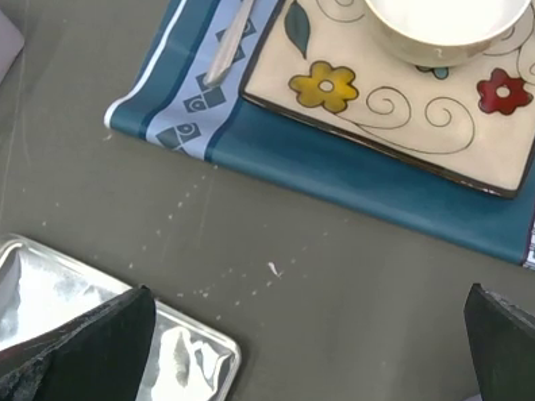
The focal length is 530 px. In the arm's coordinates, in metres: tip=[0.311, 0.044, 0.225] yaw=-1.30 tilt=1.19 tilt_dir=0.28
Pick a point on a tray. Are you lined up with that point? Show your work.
Tray: at (27, 288)
Spot straight below the gripper: (317, 359)
Error right in the image ~ -0.200 m
Error up in the image ~ 0.046 m
Image right, in the arm's axes = (cos(yaw), sin(yaw)) = (cos(-1.30), sin(-1.30)) = (0.267, -0.964)
Image up, in the arm's axes = (-sin(yaw), cos(yaw)) = (0.964, 0.267)
Move = error right * image right + error up * image up = -0.200 * (0.267, -0.964) + 0.046 * (0.964, 0.267) = (-0.009, 0.205) m
New position = tip + move = (0.311, 0.044) + (-0.009, 0.205) = (0.302, 0.249) m
Distance to move = sqrt((-0.009)**2 + 0.205**2) = 0.205 m
Lined up (within 0.02 m)? 0.205 >= 0.02, so no
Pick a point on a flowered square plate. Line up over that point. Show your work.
Flowered square plate: at (465, 123)
Spot straight below the gripper: (317, 359)
Error right in the image ~ 0.104 m
Error up in the image ~ 0.163 m
Image right, in the arm's axes = (cos(yaw), sin(yaw)) = (cos(-1.30), sin(-1.30)) = (0.267, -0.964)
Image up, in the arm's axes = (-sin(yaw), cos(yaw)) = (0.964, 0.267)
Move = error right * image right + error up * image up = 0.104 * (0.267, -0.964) + 0.163 * (0.964, 0.267) = (0.185, -0.057) m
New position = tip + move = (0.311, 0.044) + (0.185, -0.057) = (0.496, -0.013) m
Distance to move = sqrt(0.185**2 + (-0.057)**2) = 0.194 m
Already lined up (within 0.02 m)? 0.194 >= 0.02, so no
